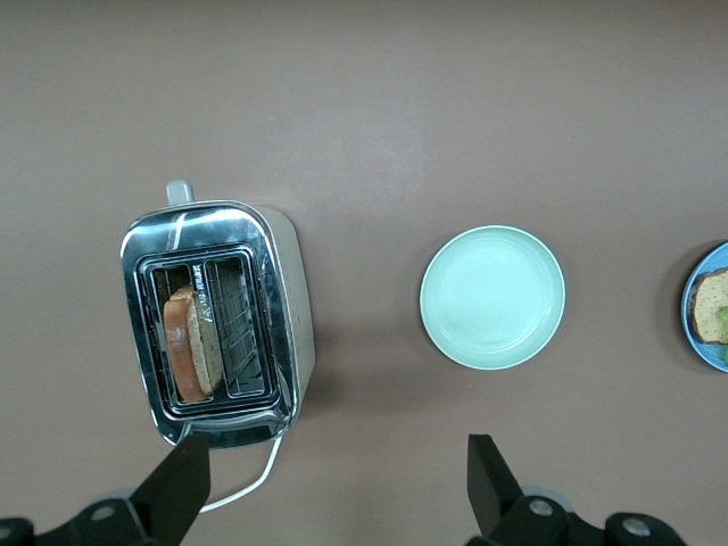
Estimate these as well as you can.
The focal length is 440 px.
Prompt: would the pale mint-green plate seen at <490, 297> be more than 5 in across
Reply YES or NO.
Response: YES

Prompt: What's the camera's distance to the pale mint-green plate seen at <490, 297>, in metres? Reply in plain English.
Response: The pale mint-green plate seen at <490, 297> has a depth from the camera of 0.610 m.

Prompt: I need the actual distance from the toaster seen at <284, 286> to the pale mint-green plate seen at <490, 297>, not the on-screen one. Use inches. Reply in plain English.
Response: A straight line from the toaster seen at <284, 286> to the pale mint-green plate seen at <490, 297> would be 12.1 in long.

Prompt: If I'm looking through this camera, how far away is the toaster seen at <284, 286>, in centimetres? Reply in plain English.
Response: The z-distance from the camera to the toaster seen at <284, 286> is 43.6 cm.

